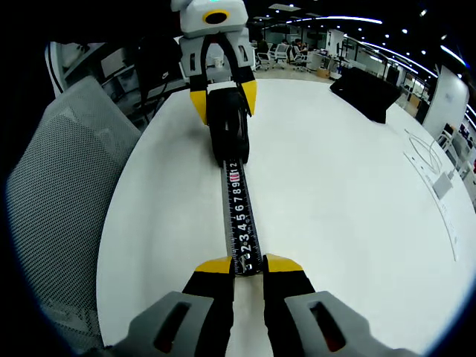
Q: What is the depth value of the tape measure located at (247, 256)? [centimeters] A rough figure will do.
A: Approximately 12 centimeters.
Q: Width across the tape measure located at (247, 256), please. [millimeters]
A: Approximately 22 millimeters.
